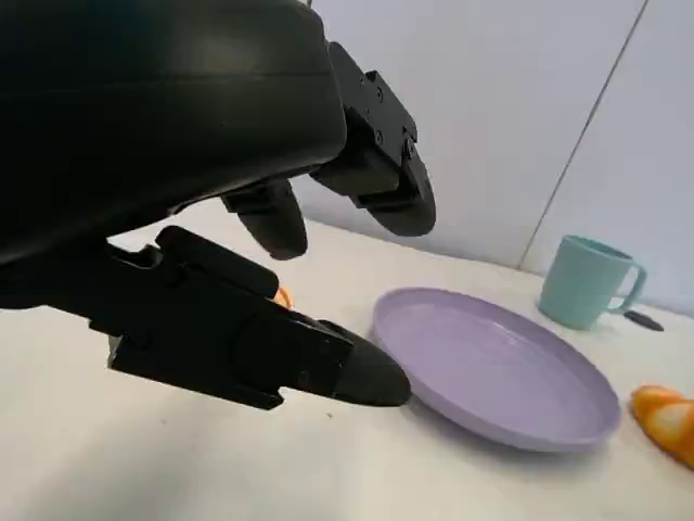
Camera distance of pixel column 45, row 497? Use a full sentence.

Pixel column 45, row 497 has a depth from the camera of 18 centimeters.

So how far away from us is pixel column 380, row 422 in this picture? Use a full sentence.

In this image, the depth of pixel column 380, row 422 is roughly 28 centimeters.

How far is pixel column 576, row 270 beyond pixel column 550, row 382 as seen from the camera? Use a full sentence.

Relative to the camera, pixel column 576, row 270 is deeper than pixel column 550, row 382 by 12 centimeters.

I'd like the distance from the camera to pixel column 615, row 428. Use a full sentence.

From the lens, pixel column 615, row 428 is about 29 centimeters away.

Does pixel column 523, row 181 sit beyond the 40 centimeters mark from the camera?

yes

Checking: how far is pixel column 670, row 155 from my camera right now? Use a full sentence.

Along the camera's viewing axis, pixel column 670, row 155 is 57 centimeters out.

